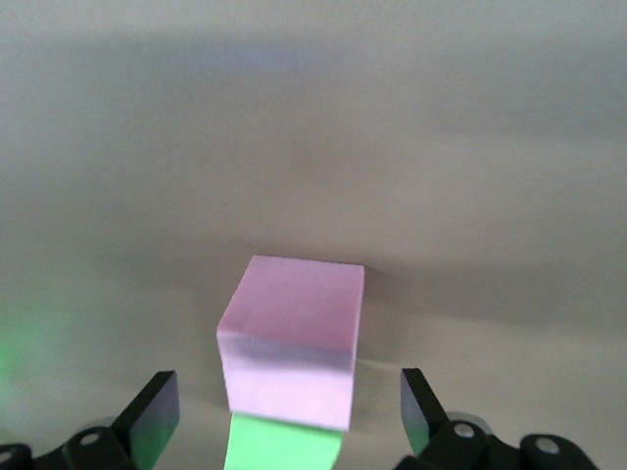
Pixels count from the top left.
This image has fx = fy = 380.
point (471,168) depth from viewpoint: 17.3 cm.
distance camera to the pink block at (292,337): 16.1 cm.
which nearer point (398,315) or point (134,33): Point (134,33).
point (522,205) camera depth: 17.9 cm.
